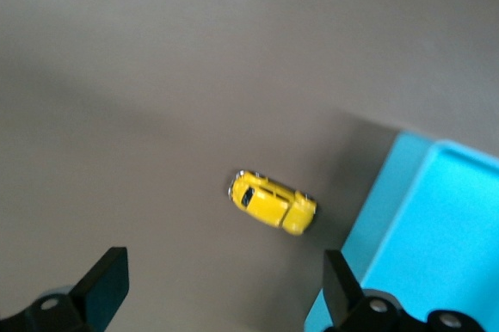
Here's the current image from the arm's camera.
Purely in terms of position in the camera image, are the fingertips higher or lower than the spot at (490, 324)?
Higher.
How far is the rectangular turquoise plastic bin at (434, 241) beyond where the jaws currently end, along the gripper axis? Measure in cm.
24.0 cm.
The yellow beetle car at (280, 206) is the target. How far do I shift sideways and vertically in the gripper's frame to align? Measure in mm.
Right: 48 mm; down: 51 mm.
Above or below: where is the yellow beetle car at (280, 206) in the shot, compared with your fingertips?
Above.
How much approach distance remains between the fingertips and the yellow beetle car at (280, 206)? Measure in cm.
22.5 cm.
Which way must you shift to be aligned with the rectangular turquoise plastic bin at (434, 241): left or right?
Right.
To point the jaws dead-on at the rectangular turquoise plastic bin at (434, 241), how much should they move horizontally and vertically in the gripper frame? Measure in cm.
Right: 24.5 cm; down: 10.2 cm.
